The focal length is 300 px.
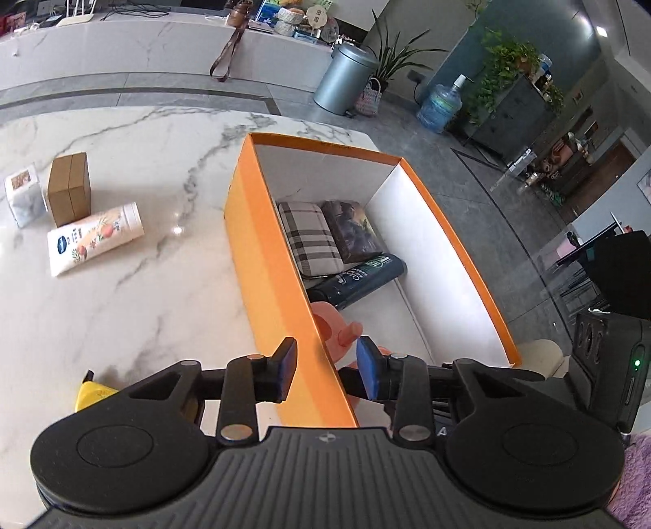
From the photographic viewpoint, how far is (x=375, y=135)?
5.434 feet

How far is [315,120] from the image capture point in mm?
1452

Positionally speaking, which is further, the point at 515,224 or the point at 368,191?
the point at 515,224

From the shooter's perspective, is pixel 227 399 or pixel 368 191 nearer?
pixel 227 399

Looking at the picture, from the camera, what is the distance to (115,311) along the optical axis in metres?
0.227

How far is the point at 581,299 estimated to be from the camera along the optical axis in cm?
206.1

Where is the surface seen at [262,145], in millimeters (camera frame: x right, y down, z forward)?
(-64, -123, 278)

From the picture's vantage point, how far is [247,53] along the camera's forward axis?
1279 mm

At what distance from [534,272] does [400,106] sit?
5.578ft

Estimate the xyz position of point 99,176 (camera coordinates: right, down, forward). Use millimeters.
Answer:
(-284, -117, 286)

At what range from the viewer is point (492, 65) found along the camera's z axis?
188.3 cm

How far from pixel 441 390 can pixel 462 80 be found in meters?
2.668

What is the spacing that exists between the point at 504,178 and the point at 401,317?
3000 mm

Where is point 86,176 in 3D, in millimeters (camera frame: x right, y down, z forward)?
(-252, -98, 231)

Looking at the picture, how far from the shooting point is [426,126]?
2.254 metres

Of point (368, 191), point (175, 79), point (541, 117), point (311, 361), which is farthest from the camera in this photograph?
point (541, 117)

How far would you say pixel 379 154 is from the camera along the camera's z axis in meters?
0.352

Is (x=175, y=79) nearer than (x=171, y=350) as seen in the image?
No

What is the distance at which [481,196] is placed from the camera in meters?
1.943

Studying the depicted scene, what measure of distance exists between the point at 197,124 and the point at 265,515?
507mm

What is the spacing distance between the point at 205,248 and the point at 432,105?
247.9cm

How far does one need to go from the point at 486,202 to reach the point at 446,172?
37.4 cm

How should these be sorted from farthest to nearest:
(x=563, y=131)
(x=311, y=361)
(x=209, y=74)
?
(x=563, y=131), (x=209, y=74), (x=311, y=361)
